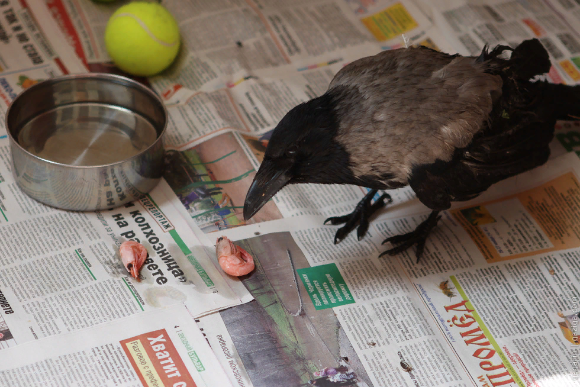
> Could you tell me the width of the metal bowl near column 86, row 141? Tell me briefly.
The metal bowl near column 86, row 141: about 135 mm.
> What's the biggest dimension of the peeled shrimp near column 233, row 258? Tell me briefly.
Around 37 mm, longest side.
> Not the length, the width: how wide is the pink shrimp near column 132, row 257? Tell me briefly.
roughly 21 mm
